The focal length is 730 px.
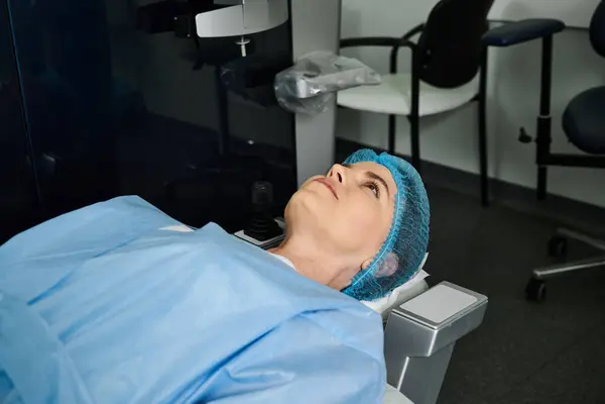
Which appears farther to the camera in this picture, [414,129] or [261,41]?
[414,129]

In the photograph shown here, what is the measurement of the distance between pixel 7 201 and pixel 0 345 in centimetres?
41

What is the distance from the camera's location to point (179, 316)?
3.44 ft

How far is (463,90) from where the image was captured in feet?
9.38

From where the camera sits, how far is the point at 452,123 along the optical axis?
3242 mm

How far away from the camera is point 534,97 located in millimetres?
2924

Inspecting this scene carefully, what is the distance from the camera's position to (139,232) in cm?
133

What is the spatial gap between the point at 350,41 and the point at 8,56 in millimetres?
1791

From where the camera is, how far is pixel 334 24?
1753 millimetres

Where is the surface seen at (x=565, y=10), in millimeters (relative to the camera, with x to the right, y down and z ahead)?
(975, -709, 2717)

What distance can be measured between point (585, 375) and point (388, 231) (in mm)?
994

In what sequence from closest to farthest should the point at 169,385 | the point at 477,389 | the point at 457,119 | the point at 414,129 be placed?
the point at 169,385
the point at 477,389
the point at 414,129
the point at 457,119

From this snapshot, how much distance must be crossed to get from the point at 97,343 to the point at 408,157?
99.9 inches

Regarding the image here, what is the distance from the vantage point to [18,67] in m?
1.37

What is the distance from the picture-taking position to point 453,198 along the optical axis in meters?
3.18

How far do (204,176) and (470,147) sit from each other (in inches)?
71.0

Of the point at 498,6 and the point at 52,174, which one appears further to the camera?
the point at 498,6

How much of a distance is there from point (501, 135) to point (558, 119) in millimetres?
268

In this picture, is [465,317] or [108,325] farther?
[465,317]

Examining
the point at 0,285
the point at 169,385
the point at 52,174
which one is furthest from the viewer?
the point at 52,174

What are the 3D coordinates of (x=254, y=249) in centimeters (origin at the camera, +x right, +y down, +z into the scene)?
(-8, 8, 122)

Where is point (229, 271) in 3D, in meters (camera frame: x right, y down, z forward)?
(-0.11, 0.10, 1.11)

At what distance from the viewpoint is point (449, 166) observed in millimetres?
3305
